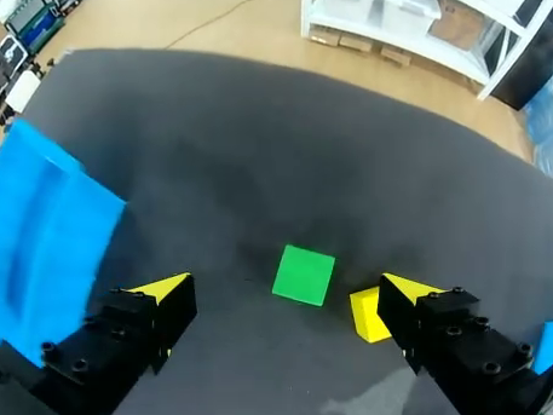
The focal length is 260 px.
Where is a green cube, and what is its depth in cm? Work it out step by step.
Pixel: (305, 270)
Edges: (279, 268), (328, 282)
Size in the image = sqrt((328 - 279)**2 + (282 - 268)**2) = 51 px
True size ~ 2.9 cm
Distance = focal length * true size / size in the image = 260 * 2.9 / 51 = 14.8 cm
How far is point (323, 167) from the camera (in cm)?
19.0
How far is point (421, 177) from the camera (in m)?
0.189
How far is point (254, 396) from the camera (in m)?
0.132
